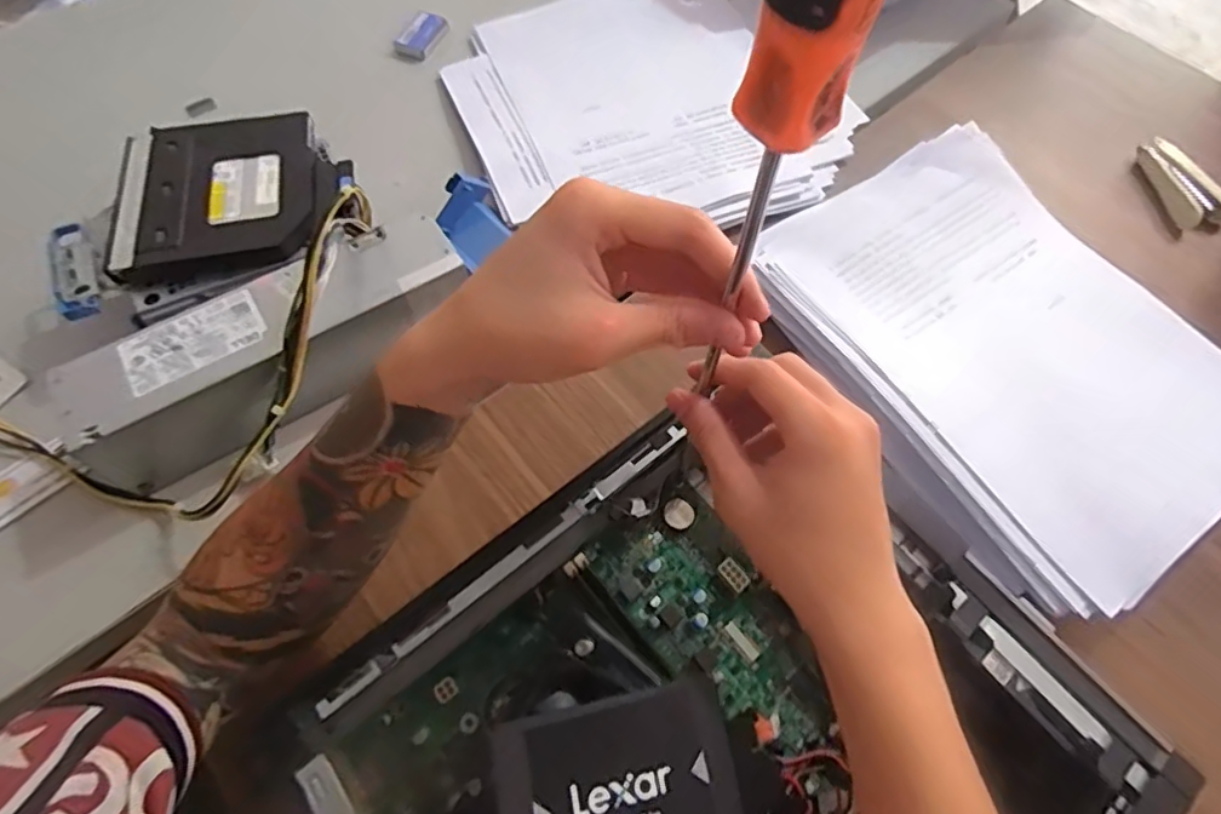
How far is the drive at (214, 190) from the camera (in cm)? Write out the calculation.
Opposite edges: (114, 199), (353, 172)
True size ≈ 17.4 cm
Apparent size = √((353 − 114)² + (199 − 172)²) = 241 px
Focal length ≈ 690 px
Depth = focal length × true size / apparent size = 690 × 17.4 / 241 = 49.8 cm
